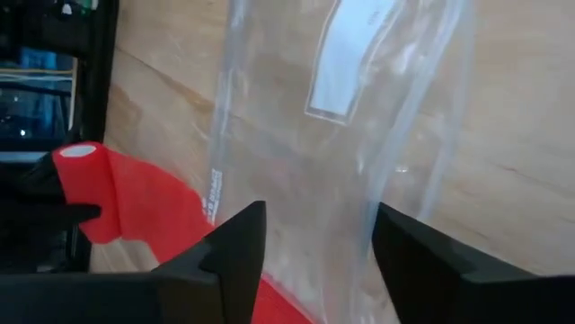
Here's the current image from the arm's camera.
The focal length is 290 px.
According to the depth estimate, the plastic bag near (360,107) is 14.1 centimeters from the camera.
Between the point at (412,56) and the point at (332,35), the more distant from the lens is the point at (332,35).
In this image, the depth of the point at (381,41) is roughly 13.3 centimeters.
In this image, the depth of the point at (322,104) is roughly 15.6 centimeters.
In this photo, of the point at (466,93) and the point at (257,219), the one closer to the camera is the point at (257,219).
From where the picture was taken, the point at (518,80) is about 10.0 centimeters away.
